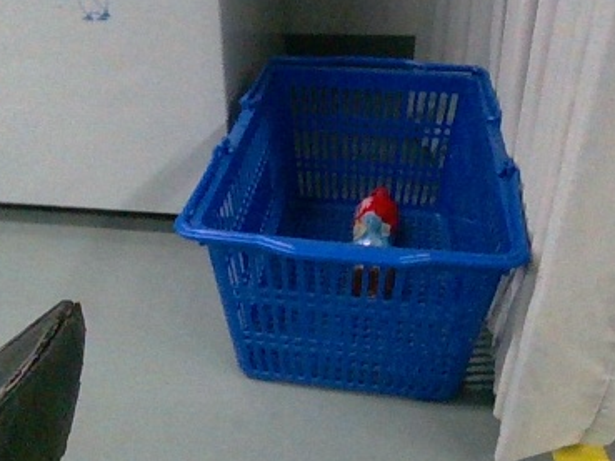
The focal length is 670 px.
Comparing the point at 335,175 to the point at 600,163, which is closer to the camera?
the point at 600,163

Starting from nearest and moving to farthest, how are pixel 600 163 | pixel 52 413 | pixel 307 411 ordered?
1. pixel 52 413
2. pixel 600 163
3. pixel 307 411

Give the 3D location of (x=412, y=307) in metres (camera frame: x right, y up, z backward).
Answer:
(0.101, -0.073, -0.649)

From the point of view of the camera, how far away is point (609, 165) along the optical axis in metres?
0.461

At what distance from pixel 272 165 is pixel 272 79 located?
114mm

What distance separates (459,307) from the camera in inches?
24.97

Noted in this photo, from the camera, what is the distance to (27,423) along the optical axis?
8.3 centimetres

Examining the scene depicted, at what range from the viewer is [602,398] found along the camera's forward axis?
1.996 feet

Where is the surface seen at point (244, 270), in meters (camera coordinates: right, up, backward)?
(-0.063, -0.039, -0.668)

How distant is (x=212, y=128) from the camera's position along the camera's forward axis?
807 millimetres

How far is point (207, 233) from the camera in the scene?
61.2 cm

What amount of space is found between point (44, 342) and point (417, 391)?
0.679m

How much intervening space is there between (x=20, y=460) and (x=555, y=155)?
0.513 m

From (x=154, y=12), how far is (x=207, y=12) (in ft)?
0.196

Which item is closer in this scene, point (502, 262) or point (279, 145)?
point (502, 262)

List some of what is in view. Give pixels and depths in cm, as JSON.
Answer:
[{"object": "basket", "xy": [329, 305], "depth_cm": 66.8}]

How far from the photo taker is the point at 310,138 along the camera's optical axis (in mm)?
940

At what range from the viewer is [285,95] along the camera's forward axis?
2.954 ft
